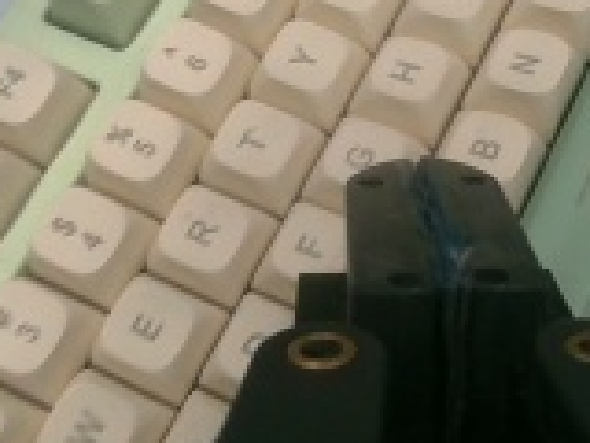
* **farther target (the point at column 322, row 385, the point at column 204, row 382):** The point at column 204, row 382.
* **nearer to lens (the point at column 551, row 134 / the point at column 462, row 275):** The point at column 462, row 275.
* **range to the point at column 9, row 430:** 13 centimetres.
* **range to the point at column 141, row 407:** 13 centimetres.
